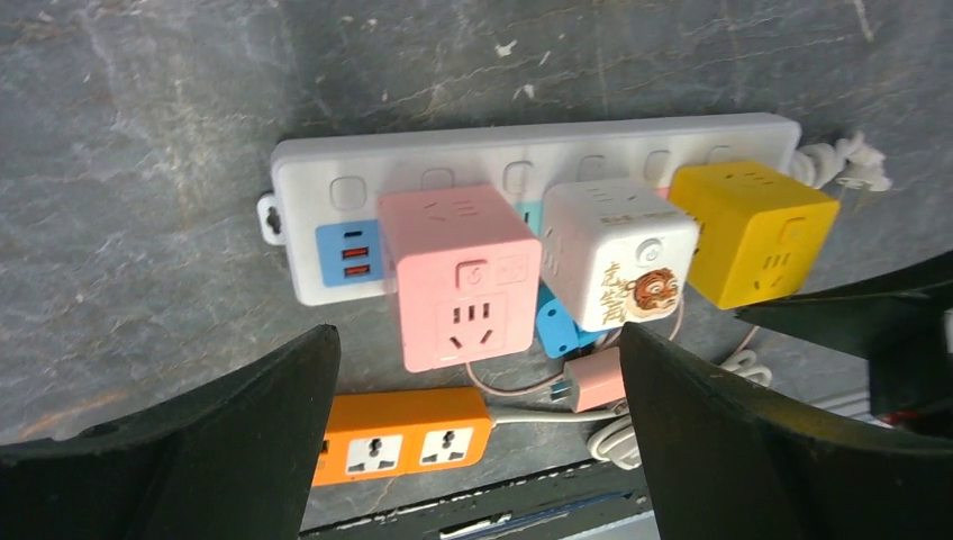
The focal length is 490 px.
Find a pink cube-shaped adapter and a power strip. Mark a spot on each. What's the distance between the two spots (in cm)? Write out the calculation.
Pink cube-shaped adapter: at (461, 250), depth: about 18.5 cm
Power strip: at (332, 173), depth: about 21.3 cm
Offset in the image plane: about 6.8 cm
Depth offset = 21.3 - 18.5 = 2.8 cm
Straight-line distance = sqrt(offset in the image plane^2 + depth offset^2) = sqrt(6.8^2 + 2.8^2) = 7.4 cm
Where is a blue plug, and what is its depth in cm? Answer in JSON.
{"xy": [561, 334], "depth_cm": 33.5}
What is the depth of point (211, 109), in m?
0.21
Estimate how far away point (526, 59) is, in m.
0.25
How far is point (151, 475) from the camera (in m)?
0.06
